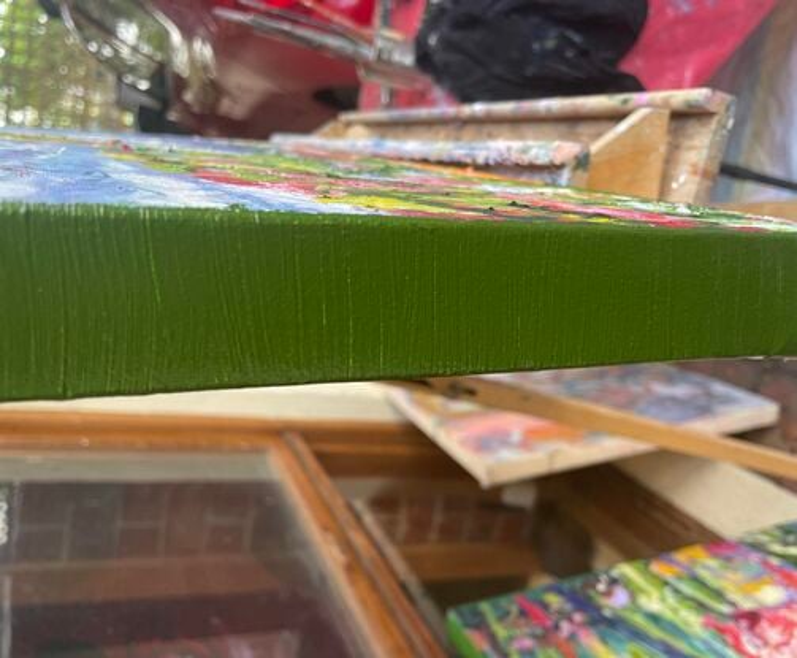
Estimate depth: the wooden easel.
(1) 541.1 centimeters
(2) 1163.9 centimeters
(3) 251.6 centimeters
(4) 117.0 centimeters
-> 4
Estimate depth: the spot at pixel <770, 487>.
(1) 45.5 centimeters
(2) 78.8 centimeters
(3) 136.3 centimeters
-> 3
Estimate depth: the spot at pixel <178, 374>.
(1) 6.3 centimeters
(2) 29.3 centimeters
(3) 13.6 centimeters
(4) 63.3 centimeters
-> 4
